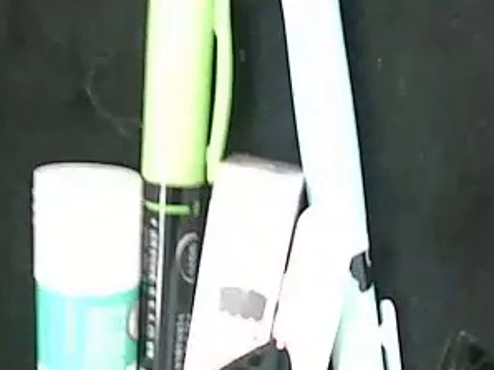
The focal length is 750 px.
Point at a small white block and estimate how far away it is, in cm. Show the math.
Location: (236, 274)
Edges: (199, 271), (279, 285)
Apparent size = √((279 - 199)² + (285 - 271)²) = 81 px
Actual size ≈ 1.6 cm
Depth = focal length · actual size / apparent size = 750 · 1.6 / 81 = 14.8 cm
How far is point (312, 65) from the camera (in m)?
0.144
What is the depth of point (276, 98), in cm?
15.2
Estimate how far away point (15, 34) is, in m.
0.150
